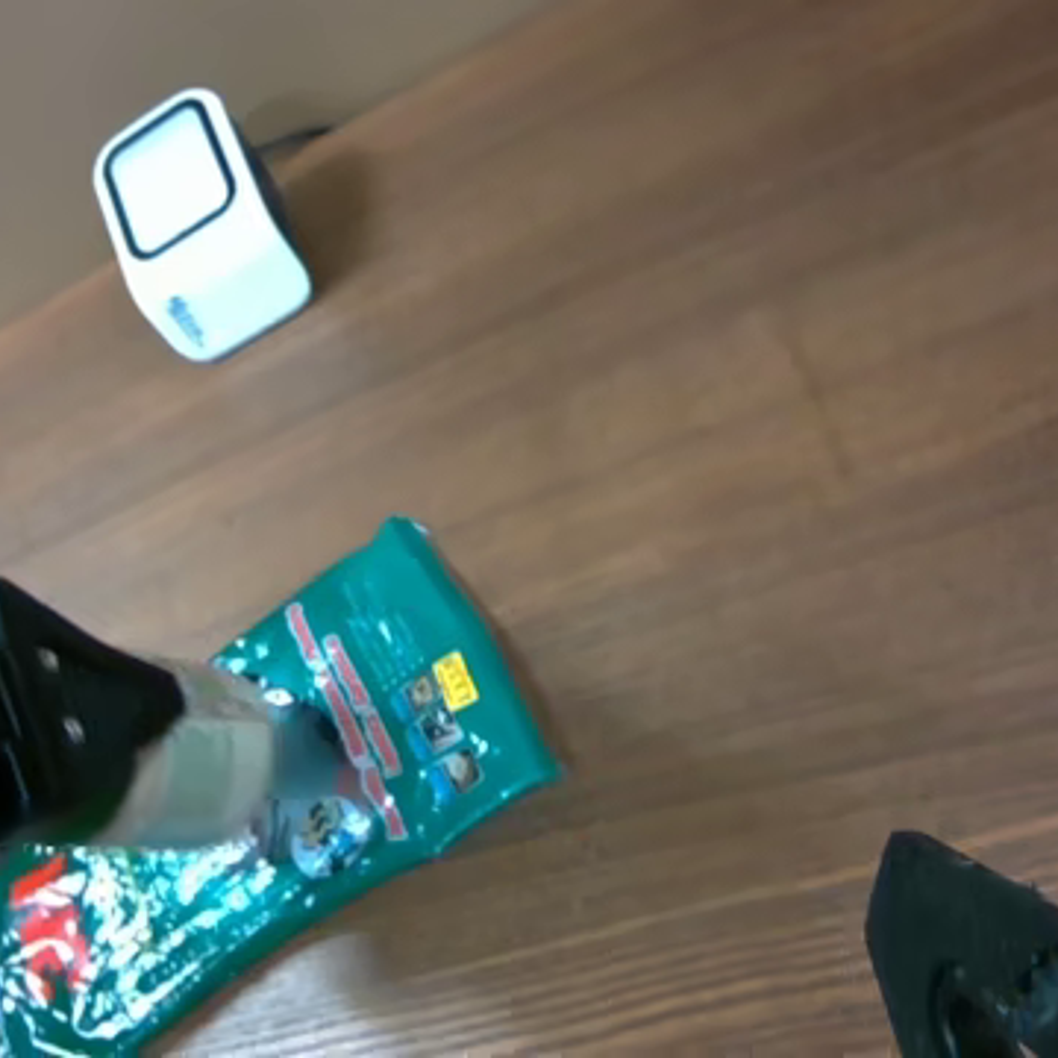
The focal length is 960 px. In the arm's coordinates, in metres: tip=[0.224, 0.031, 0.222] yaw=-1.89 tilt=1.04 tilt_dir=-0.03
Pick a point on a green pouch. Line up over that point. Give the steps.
Green pouch: at (104, 930)
Spot straight below the gripper: (764, 1027)
Offset right in the picture ≈ -0.246 m
Offset up in the picture ≈ 0.040 m
Picture right, in the arm's axes = (cos(yaw), sin(yaw)) = (cos(-1.89), sin(-1.89)) = (-0.314, -0.949)
Picture up, in the arm's axes = (-sin(yaw), cos(yaw)) = (0.949, -0.314)
Move = offset right × picture right + offset up × picture up = -0.246 × (-0.314, -0.949) + 0.040 × (0.949, -0.314) = (0.115, 0.221) m
New position = tip + move = (0.224, 0.031) + (0.115, 0.221) = (0.339, 0.252) m
Distance to move = √(0.115² + 0.221²) = 0.249 m
Already lined up (within 0.02 m)? 0.249 ≥ 0.02, so no
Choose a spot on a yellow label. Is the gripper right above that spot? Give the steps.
Yellow label: at (451, 671)
Spot straight below the gripper: (764, 1027)
Offset right in the picture ≈ -0.089 m
Offset up in the picture ≈ 0.120 m
Picture right, in the arm's axes = (cos(yaw), sin(yaw)) = (cos(-1.89), sin(-1.89)) = (-0.314, -0.949)
Picture up, in the arm's axes = (-sin(yaw), cos(yaw)) = (0.949, -0.314)
Move = offset right × picture right + offset up × picture up = -0.089 × (-0.314, -0.949) + 0.120 × (0.949, -0.314) = (0.142, 0.047) m
New position = tip + move = (0.224, 0.031) + (0.142, 0.047) = (0.366, 0.078) m
Distance to move = √(0.142² + 0.047²) = 0.150 m
Lined up (within 0.02 m)? 0.150 ≥ 0.02, so no
